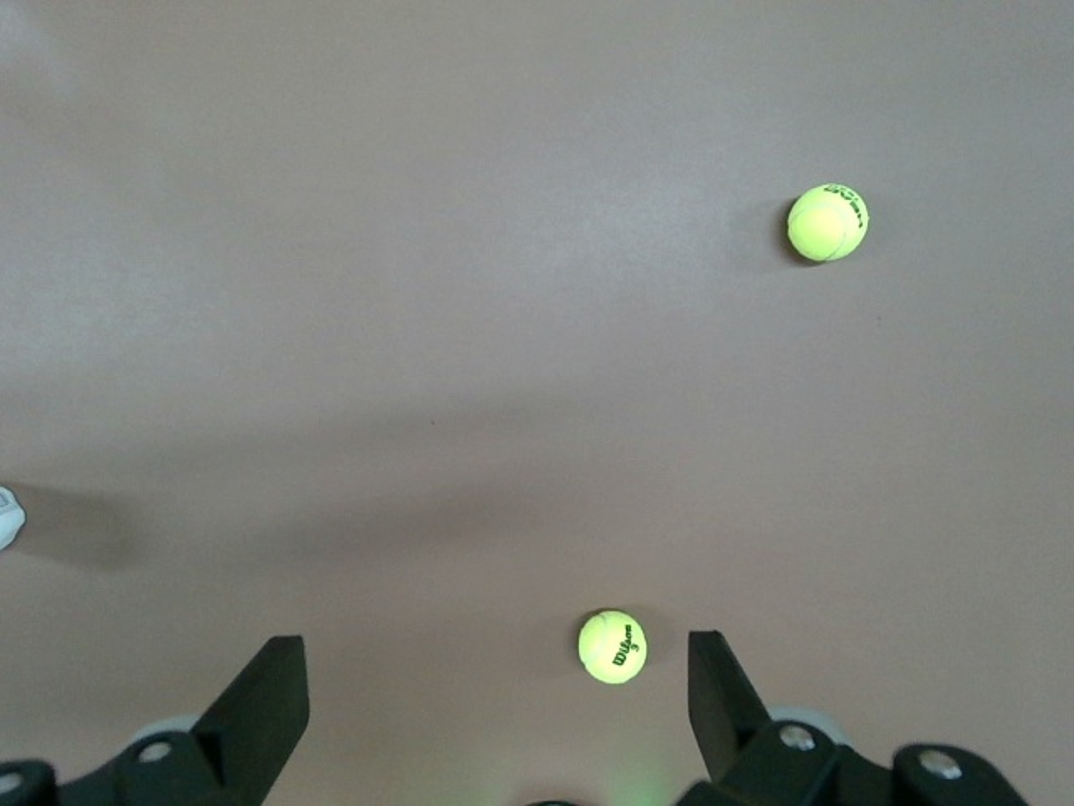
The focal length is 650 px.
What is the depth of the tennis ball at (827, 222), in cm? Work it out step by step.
Real span ~ 6.5 cm
Edge pixels: (801, 196), (853, 249)
Apparent span = sqrt((853 - 801)**2 + (249 - 196)**2) = 74 px
Distance from the camera = focal length * real span / apparent span = 650 * 6.5 / 74 = 57.1 cm
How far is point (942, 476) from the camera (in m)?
0.658
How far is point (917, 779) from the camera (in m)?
0.093
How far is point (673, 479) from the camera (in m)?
0.664
